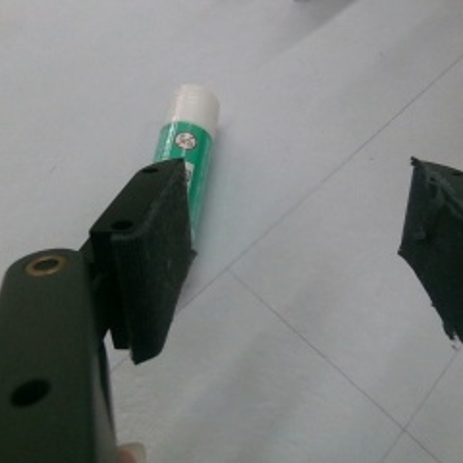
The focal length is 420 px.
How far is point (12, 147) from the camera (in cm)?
21.0
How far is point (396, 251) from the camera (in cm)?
18.7
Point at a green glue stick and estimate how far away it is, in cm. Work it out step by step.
Pixel: (190, 130)
Edge pixels: (155, 154), (208, 164)
Span in pixels = sqrt((208 - 155)**2 + (164 - 154)**2) = 54 px
Real span ~ 2.3 cm
Distance = focal length * real span / span in pixels = 420 * 2.3 / 54 = 17.9 cm
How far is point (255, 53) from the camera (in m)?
0.25
